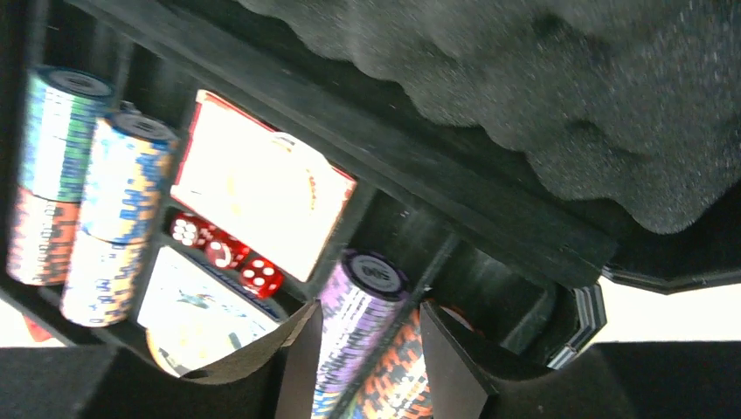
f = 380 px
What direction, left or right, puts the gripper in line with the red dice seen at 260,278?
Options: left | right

left

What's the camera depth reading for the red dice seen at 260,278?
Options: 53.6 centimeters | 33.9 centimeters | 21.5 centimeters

21.5 centimeters

